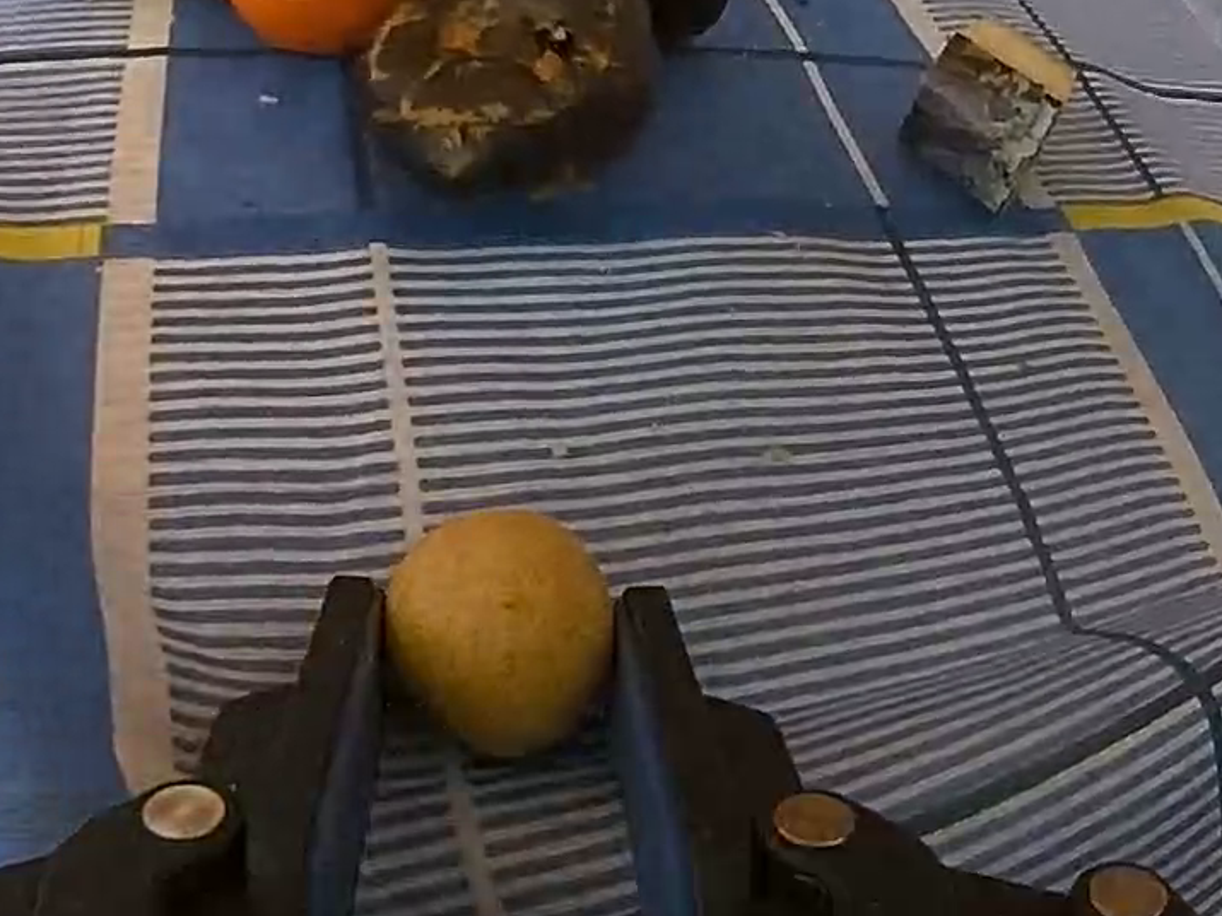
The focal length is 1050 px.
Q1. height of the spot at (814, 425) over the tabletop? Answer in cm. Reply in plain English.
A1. Its height is 0.0cm.

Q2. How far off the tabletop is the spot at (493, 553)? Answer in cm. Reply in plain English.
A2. It's 2.2cm up.

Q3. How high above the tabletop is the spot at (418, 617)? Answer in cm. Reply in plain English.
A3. It's 1.9cm up.

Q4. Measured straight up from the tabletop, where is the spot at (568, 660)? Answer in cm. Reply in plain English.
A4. It's 2.0cm up.

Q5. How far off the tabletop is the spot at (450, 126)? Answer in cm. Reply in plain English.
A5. It's 2.0cm up.

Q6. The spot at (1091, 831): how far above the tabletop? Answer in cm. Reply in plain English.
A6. Its height is 1.8cm.

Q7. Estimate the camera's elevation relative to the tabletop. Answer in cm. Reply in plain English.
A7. It's 12.4cm up.

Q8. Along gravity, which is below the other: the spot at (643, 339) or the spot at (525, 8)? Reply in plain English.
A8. The spot at (643, 339) is lower.

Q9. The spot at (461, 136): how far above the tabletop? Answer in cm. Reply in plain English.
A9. It's 2.0cm up.

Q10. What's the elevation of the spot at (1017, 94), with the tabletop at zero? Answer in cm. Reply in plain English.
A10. It's 2.5cm up.

